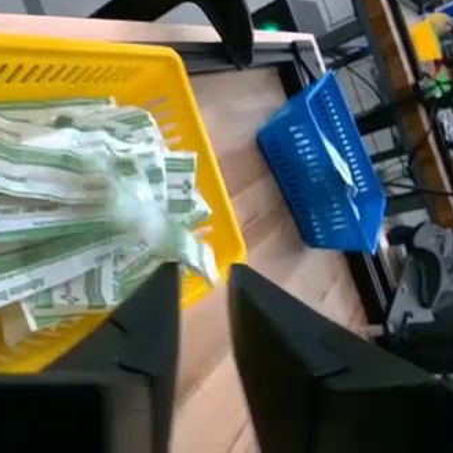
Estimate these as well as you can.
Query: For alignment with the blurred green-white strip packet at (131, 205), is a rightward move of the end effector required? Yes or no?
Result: No.
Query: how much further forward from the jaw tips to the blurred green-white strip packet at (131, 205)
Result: I'd say 6.8 centimetres.
